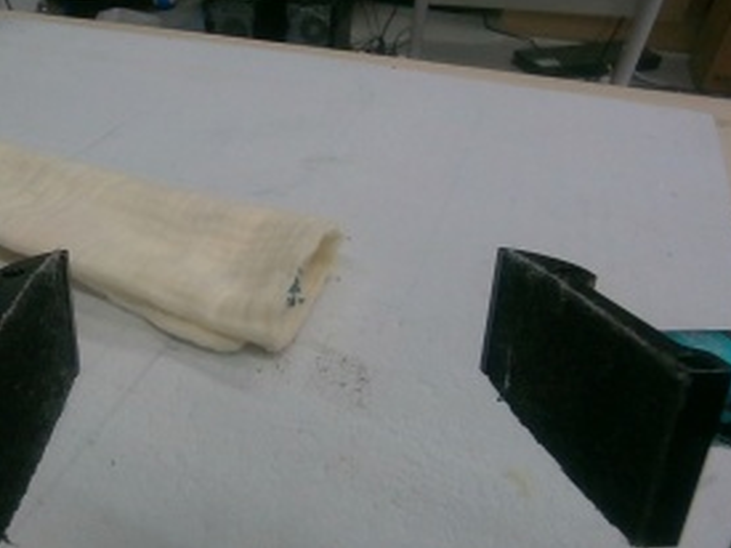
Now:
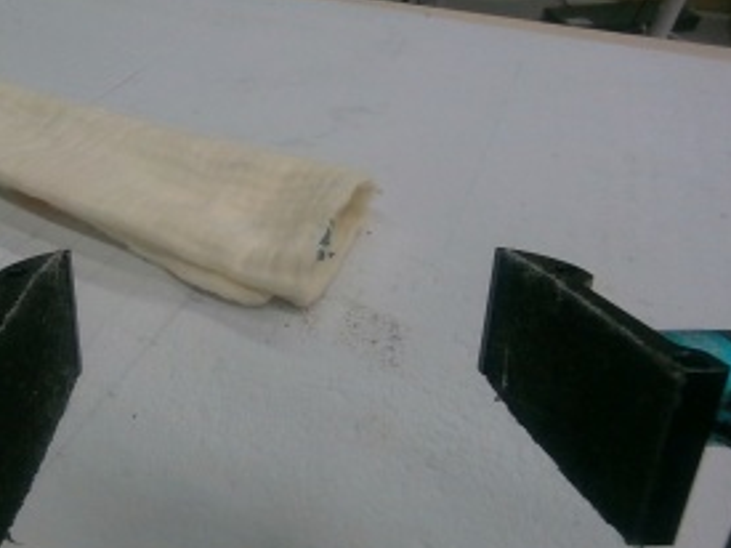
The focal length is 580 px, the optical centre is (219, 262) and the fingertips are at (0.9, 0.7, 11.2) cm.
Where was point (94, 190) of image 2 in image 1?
[75, 243]
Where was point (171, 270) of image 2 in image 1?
[149, 318]
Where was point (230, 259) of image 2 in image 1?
[204, 308]
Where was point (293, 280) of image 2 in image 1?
[265, 327]
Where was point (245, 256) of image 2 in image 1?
[219, 305]
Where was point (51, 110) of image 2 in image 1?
[34, 166]
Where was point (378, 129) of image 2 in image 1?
[347, 177]
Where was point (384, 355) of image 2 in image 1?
[352, 397]
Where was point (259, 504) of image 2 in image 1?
[232, 546]
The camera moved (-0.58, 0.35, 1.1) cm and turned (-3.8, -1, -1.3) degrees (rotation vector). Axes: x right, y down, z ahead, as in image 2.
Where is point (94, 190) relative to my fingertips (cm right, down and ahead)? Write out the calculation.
In image 1: (75, 243)
Lens distortion: small
Corrected for the turn = (75, 243) rotated by (3.8, 1, 1.3) degrees = (86, 201)
Parallax in y = 201 - 190 = 11 px
Pixels from centre = 201 - 262 = -61 px
Depth = (focal length * move down - pixels from centre * move ahead) / parallax = (580 * 0.35 - (-61) * 1.1) / 11 = (203 - (-67.1)) / 11 = 270.1 / 11 = 24.6 cm
Right of the camera = (x - centre x) * depth / focal length = (94 - 219) * 24.6 / 580 = -5.3 cm
Down from the camera = (y - centre y) * depth / focal length = (190 - 262) * 24.6 / 580 = -3.1 cm
From the fingertips = (right, down, depth) - fingertips = (-5.3, -3.1, 24.6) - (0.9, 0.7, 11.2) = (-6.2, -3.8, 13.4) cm
Between the fingers? no
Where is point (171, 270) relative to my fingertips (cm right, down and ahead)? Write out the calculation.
In image 1: (149, 318)
Lens distortion: small
Corrected for the turn = (149, 318) rotated by (3.8, 1, 1.3) degrees = (159, 278)
Parallax in x = 159 - 171 = -12 px
Pixels from centre = 159 - 219 = -60 px
Depth = (focal length * move right - pixels from centre * move ahead) / parallax = (580 * (-0.58) - (-60) * 1.1) / (-12) = (-336.4 - (-66)) / (-12) = -270.4 / (-12) = 22.5 cm
Right of the camera = (x - centre x) * depth / focal length = (171 - 219) * 22.5 / 580 = -1.9 cm
Down from the camera = (y - centre y) * depth / focal length = (270 - 262) * 22.5 / 580 = 0.3 cm
From the fingertips = (right, down, depth) - fingertips = (-1.9, 0.3, 22.5) - (0.9, 0.7, 11.2) = (-2.8, -0.4, 11.3) cm
Between the fingers? no
